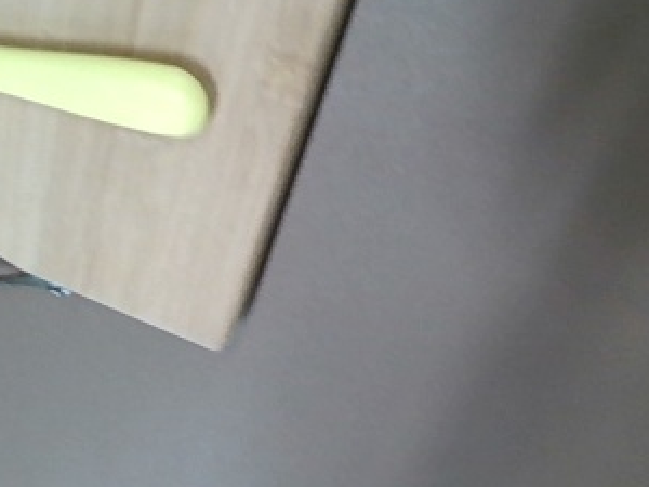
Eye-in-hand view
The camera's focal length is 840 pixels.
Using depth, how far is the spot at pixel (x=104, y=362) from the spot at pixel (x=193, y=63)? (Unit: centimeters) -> roughly 13.8 centimeters
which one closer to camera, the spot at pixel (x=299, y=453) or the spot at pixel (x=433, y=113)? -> The closer one is the spot at pixel (x=433, y=113).
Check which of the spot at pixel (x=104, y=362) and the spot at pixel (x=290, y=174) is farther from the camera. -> The spot at pixel (x=104, y=362) sits farther back.
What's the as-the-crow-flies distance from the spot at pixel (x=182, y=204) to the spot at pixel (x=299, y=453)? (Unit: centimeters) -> Estimated: 11.6 centimeters.
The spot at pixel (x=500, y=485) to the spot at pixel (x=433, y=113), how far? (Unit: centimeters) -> Roughly 14.9 centimeters in a straight line.
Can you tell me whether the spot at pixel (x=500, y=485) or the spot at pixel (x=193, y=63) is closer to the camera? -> The spot at pixel (x=193, y=63) is in front.
